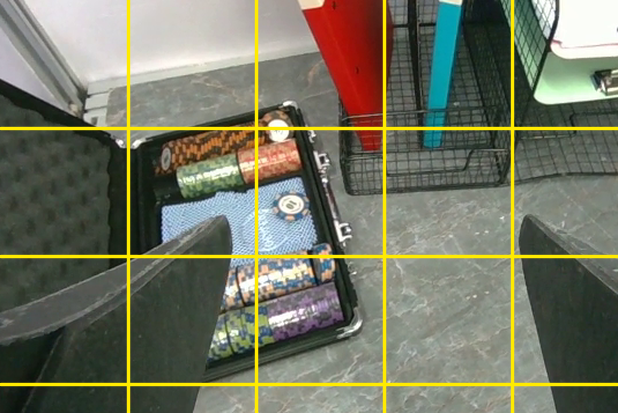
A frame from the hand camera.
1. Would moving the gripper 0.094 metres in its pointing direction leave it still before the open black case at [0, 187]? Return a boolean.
True
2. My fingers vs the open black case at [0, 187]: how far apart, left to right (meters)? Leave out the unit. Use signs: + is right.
-0.332
